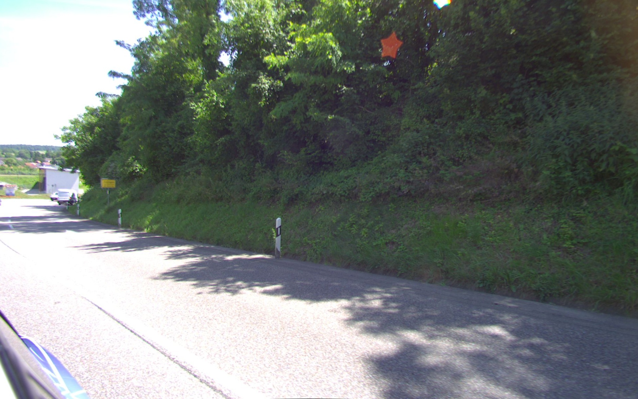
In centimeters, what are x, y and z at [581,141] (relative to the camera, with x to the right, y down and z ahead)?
(489, -102, 607)

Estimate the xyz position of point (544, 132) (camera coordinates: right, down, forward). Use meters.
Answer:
(4.86, -1.34, 6.98)

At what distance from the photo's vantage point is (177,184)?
19997mm

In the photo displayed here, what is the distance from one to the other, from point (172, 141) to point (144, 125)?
3870 mm

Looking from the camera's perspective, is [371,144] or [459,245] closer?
[459,245]

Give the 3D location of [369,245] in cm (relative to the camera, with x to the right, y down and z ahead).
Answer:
(127, 105, 766)

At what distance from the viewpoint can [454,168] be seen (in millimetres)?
7889

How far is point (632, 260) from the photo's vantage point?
15.6 feet

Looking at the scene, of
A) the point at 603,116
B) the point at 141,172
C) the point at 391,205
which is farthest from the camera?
the point at 141,172

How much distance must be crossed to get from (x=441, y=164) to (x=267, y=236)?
18.1 feet

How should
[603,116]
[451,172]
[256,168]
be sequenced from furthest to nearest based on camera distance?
[256,168] → [451,172] → [603,116]

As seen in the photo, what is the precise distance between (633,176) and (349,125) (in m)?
6.84

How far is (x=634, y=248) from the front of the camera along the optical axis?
4.82 metres

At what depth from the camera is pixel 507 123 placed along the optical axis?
8129 millimetres

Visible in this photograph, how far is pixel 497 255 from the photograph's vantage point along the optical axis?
5.89 meters

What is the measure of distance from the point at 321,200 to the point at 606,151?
22.7 ft

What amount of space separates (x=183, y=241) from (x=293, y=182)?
4585 millimetres

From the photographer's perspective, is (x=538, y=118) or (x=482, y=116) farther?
(x=482, y=116)

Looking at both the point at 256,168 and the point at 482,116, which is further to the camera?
the point at 256,168

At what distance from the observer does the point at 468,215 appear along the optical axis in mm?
6966

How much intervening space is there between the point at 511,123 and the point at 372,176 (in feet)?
11.9

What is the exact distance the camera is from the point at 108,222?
71.5ft

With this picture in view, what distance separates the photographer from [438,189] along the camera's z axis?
25.6 ft
